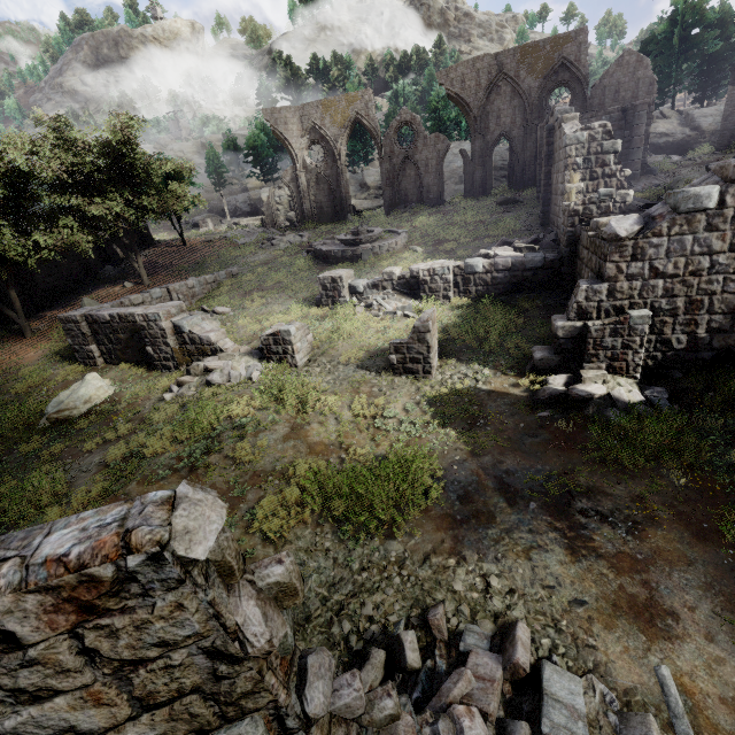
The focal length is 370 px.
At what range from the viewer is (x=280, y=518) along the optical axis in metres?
7.47

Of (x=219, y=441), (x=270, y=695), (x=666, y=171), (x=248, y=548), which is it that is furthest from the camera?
(x=666, y=171)

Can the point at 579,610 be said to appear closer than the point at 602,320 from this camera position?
Yes

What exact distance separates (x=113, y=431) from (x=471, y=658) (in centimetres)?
1151

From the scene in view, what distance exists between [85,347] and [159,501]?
17923mm

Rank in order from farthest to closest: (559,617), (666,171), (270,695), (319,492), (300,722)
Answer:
(666,171) > (319,492) > (559,617) > (300,722) > (270,695)

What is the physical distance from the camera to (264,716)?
2.48 m

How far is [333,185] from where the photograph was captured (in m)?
34.1

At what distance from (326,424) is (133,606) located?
7.72m

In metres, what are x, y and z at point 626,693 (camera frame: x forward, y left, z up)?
(4.68, -3.29, -4.14)

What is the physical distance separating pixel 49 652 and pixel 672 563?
25.7ft

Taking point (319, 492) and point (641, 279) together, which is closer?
point (319, 492)

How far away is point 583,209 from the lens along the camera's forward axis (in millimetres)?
12430

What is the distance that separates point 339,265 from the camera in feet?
71.4

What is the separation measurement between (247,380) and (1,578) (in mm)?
10881

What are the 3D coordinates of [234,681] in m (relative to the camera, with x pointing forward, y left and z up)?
(2.28, 0.82, -1.95)

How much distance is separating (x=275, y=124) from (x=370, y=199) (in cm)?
1701

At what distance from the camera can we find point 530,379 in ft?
34.6

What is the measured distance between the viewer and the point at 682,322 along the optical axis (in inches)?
353

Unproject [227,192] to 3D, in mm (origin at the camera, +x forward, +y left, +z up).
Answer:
(61469, 23339, 29294)

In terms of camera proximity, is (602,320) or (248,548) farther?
(602,320)

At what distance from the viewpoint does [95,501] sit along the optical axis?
801 centimetres

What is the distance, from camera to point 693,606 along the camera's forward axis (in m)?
5.34
